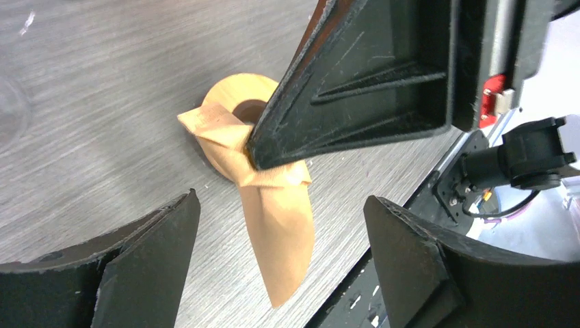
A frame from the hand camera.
How close are the fingertips to the coffee filter near [279, 205], distance-wise, in centimetres? Digits only.
Answer: 0.9
